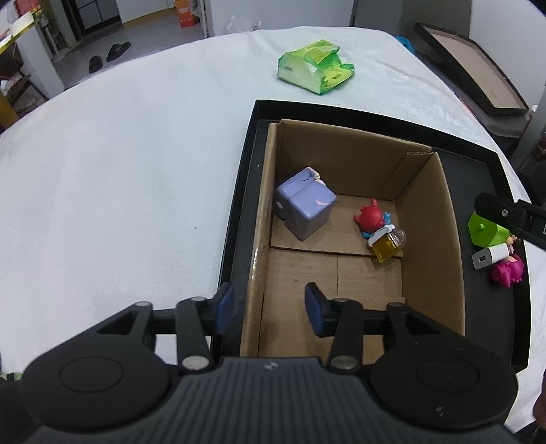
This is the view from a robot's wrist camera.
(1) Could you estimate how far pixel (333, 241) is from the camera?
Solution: 0.247 meters
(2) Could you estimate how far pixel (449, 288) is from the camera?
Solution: 0.152 meters
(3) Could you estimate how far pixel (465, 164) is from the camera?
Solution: 0.311 meters
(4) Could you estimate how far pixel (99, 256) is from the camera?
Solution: 0.249 meters
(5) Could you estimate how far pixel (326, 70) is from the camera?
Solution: 0.386 meters
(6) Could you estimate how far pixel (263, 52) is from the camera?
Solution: 0.439 meters
